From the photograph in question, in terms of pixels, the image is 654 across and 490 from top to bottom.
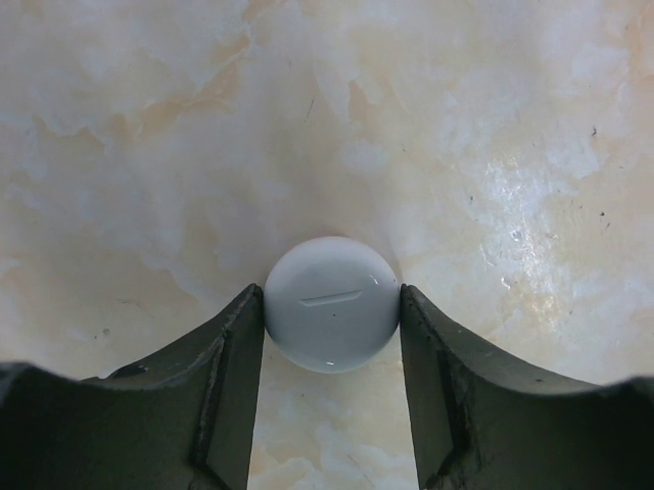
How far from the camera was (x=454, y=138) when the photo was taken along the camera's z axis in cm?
14.7

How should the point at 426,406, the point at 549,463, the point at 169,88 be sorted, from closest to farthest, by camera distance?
the point at 549,463
the point at 426,406
the point at 169,88

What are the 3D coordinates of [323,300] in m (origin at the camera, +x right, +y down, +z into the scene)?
(-0.003, 0.018, 0.132)

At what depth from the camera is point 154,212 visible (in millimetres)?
145

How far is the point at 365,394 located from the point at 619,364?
0.110m

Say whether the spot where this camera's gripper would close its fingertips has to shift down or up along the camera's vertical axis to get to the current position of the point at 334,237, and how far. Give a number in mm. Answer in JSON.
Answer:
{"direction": "up", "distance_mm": 22}

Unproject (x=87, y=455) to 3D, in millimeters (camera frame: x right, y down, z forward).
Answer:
(-28, 24, 44)

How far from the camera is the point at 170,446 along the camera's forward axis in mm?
61

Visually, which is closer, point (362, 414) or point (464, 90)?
point (464, 90)

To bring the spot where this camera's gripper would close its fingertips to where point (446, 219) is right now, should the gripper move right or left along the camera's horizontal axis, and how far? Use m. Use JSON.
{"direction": "right", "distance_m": 0.042}

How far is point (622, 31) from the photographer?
144 millimetres

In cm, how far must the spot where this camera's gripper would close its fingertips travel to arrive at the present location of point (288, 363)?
3.5

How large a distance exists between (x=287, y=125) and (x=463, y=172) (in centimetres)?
6.7

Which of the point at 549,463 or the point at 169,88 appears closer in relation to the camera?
the point at 549,463

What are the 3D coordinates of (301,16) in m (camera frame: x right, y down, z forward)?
(-0.010, -0.079, 0.137)

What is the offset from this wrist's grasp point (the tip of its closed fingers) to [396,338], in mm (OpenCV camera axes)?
(25, 18, 10)

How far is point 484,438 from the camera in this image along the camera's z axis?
62 mm

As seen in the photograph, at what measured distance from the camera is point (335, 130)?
144mm

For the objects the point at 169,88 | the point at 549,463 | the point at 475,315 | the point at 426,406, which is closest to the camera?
the point at 549,463

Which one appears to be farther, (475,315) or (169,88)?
(475,315)

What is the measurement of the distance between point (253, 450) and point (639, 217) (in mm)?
182

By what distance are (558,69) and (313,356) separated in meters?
0.136

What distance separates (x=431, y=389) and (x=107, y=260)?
0.403 feet

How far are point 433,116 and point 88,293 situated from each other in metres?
0.144

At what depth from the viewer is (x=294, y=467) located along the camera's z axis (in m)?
0.167

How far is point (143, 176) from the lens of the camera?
143 mm

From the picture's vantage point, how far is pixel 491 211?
6.02 inches
